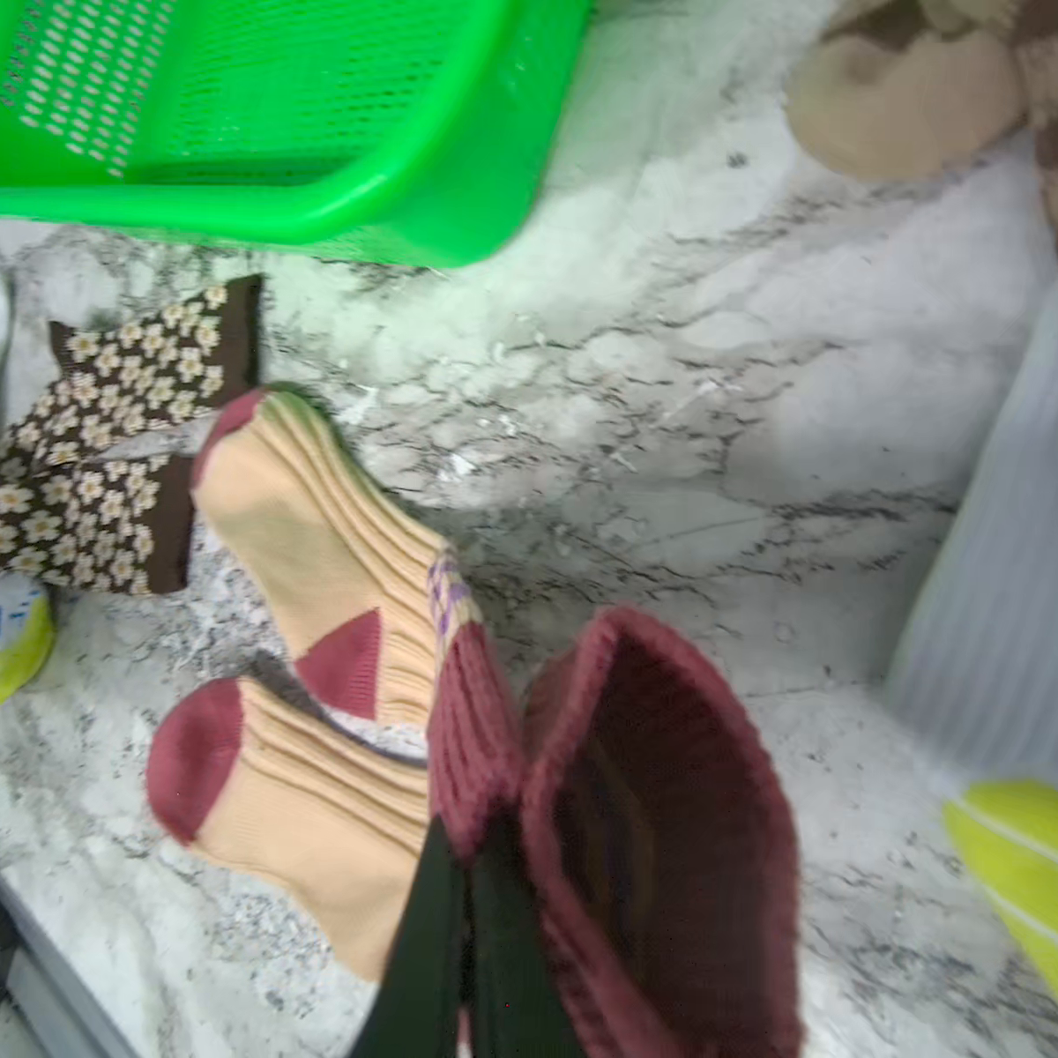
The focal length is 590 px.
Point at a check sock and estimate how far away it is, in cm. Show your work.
Location: (340, 560)
Edge pixels: (267, 600), (407, 515)
Size in pixels = √((407 - 267)² + (600 - 515)²) = 164 px
Physical size ≈ 7.3 cm
Depth = focal length × physical size / size in pixels = 590 × 7.3 / 164 = 26.3 cm
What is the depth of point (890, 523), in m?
0.18
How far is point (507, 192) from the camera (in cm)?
22.5
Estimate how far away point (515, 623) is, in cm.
23.2
